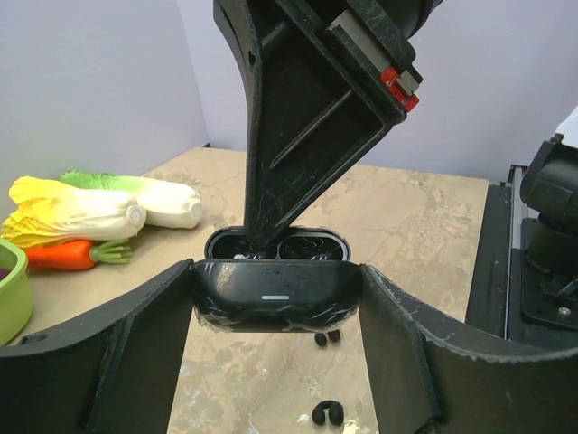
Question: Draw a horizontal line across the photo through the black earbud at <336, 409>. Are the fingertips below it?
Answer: no

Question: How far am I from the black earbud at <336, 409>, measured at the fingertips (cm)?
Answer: roughly 20.4 cm

